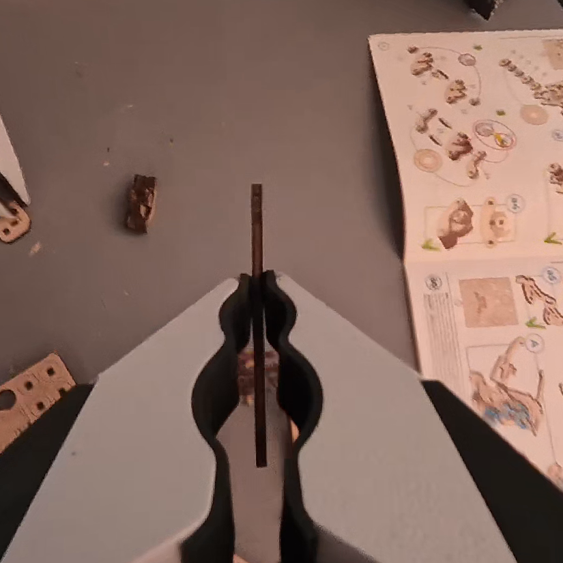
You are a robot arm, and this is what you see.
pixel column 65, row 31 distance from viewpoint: 340 mm.
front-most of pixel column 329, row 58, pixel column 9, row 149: Pixel column 9, row 149.
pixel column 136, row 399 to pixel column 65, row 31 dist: 320 mm.
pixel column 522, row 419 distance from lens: 277 mm.
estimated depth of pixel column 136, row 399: 90 mm.
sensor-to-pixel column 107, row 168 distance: 311 mm.
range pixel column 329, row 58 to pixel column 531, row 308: 188 mm.
